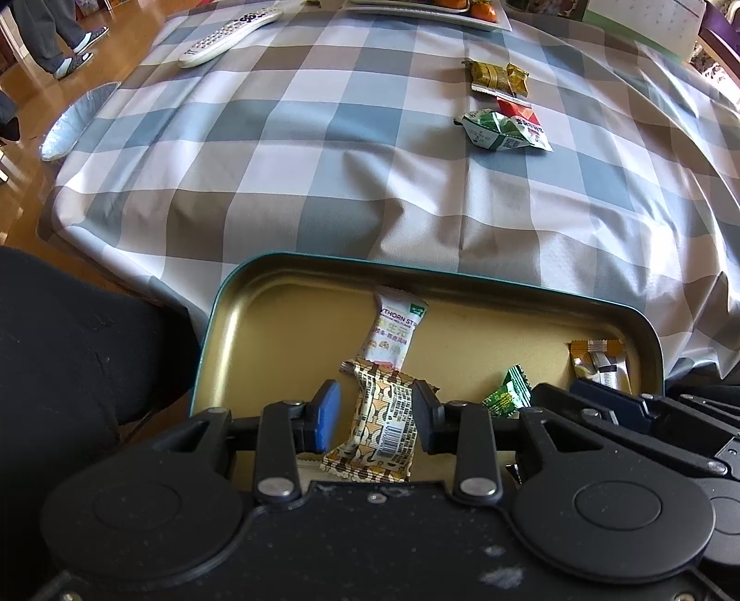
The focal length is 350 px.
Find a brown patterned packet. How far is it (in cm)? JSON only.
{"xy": [383, 430], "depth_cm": 18.9}
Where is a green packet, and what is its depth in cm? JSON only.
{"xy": [502, 131], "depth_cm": 26.9}
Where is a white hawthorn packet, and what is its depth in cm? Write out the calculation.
Location: (392, 333)
Edge pixels: (380, 364), (403, 291)
Size in the image = √((403 − 380)² + (364 − 291)²) = 77 px
Real size ≈ 5.0 cm
Depth = focal length × real size / size in the image = 350 × 5.0 / 77 = 22.7 cm
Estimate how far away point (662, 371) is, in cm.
18.7
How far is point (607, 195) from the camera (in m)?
0.286
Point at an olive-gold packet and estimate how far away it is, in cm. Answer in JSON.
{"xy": [496, 76], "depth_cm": 30.4}
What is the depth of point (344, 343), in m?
0.224
